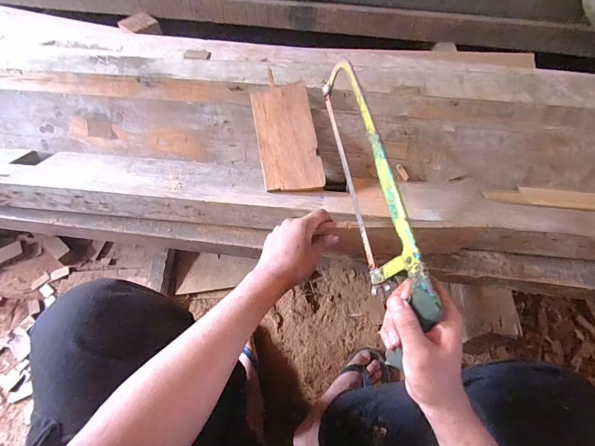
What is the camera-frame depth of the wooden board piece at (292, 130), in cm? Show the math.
Opposite edges: (270, 69), (291, 191)
Actual span across the view ≈ 23.0 cm
Span in the image = √((291 − 270)² + (191 − 69)²) = 124 px
Focal length ≈ 320 px
Distance = focal length × actual span ÷ span in the image = 320 × 23.0 ÷ 124 = 59.4 cm
